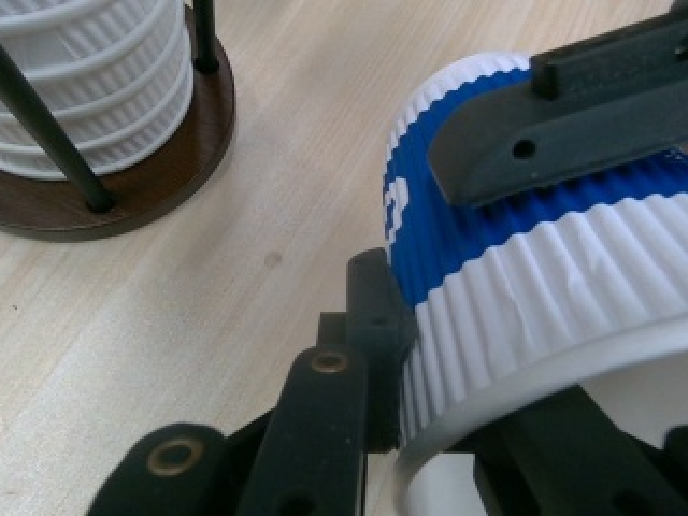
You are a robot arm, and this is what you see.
Question: Work out whether pixel (452, 484) or the cup @ (585, 280) is the more distant one.
Answer: pixel (452, 484)

Question: Where along the depth axis is pixel (20, 480), counting from the camera in centimeters?
Answer: 13.2

Question: What's the range from the camera to pixel (44, 241) in centimeters?
Answer: 15.3

